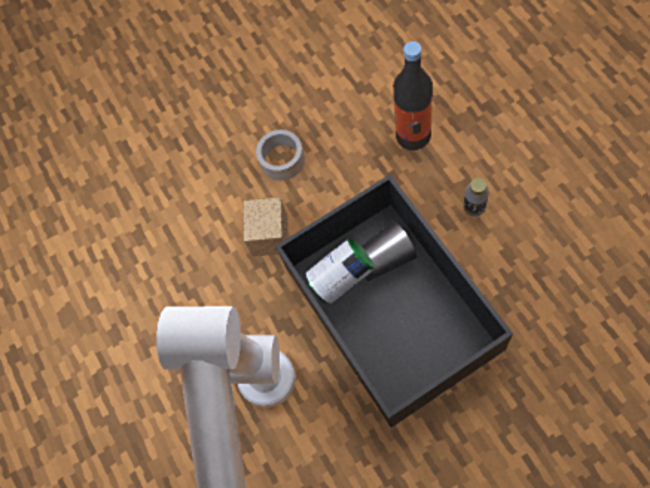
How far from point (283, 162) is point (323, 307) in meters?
0.339

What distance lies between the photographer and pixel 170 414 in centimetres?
141.3

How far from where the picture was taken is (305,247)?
1.453m

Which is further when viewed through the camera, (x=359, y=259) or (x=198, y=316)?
(x=359, y=259)

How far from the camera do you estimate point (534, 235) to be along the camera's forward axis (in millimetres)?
1461

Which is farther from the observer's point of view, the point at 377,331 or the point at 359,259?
the point at 377,331

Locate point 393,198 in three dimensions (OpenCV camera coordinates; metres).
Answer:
(0.136, -0.090, 1.468)

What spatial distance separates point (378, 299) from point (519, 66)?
2.026ft

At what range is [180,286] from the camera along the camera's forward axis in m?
1.509

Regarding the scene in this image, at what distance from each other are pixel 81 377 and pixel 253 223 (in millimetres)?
453

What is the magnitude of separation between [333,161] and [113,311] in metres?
0.550

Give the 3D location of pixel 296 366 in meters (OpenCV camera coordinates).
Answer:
(-0.054, 0.235, 1.419)

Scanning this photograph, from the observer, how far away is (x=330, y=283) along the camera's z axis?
4.403 feet

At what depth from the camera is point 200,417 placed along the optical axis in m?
0.933

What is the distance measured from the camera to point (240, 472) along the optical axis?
94.3cm

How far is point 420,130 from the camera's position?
1.490m
